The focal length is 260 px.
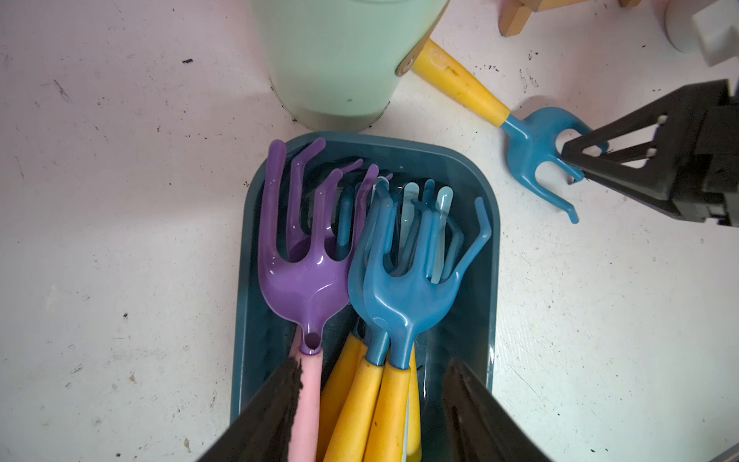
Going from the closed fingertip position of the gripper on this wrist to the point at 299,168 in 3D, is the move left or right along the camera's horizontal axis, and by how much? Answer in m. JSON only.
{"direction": "left", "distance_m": 0.042}

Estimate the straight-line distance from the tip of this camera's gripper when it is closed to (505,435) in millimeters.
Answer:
47

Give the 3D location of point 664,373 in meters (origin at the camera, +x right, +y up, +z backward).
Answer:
(0.336, -0.156, -0.294)

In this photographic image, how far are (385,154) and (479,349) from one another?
14.2 cm

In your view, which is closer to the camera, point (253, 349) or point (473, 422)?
point (473, 422)

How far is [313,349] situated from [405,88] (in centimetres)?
20.9

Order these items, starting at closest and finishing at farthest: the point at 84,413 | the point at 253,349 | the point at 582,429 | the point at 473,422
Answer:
the point at 473,422
the point at 253,349
the point at 84,413
the point at 582,429

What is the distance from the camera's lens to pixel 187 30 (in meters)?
0.20

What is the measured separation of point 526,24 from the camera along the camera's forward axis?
0.827 ft

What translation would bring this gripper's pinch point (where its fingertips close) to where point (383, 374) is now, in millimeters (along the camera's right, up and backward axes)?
(8, -39, -72)

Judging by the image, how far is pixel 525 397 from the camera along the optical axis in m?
0.26

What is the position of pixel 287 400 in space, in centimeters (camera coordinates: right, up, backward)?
(-2.7, -5.2, -8.3)

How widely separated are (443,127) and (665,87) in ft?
0.91

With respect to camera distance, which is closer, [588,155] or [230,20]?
[230,20]

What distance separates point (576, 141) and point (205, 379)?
360 millimetres

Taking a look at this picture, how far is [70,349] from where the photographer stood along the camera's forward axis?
7.15 inches

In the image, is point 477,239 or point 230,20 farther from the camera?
point 230,20

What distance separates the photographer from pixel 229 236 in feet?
0.66

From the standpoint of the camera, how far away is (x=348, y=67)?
0.423 ft

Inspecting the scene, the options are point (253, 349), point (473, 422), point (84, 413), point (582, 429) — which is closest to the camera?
point (473, 422)

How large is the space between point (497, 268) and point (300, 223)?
134 mm

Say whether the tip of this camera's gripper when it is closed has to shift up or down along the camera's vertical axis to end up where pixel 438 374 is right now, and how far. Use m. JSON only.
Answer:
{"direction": "down", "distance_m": 0.069}

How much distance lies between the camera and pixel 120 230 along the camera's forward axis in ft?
0.61

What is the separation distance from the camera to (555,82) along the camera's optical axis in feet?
0.85

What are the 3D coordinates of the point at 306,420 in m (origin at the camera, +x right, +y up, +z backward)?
(-0.041, -0.116, -0.165)

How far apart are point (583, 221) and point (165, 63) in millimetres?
397

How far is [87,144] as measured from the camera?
18.3 cm
